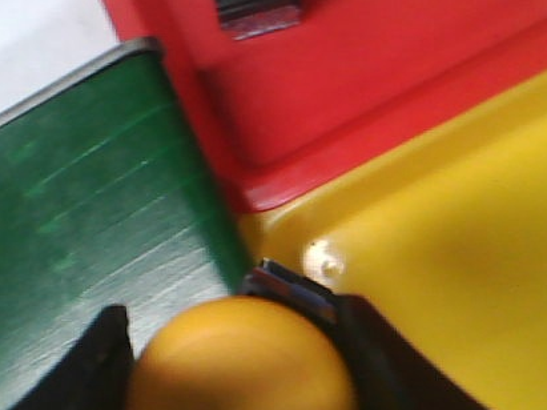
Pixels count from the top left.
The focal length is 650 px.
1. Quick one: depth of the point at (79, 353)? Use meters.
0.094 m
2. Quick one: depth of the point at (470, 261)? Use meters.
0.266 m
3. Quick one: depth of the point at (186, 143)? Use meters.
0.226 m
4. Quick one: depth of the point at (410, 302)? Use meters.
0.266 m
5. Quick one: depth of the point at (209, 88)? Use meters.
0.285 m
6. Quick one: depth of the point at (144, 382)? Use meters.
0.097 m
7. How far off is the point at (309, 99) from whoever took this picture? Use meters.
0.280 m
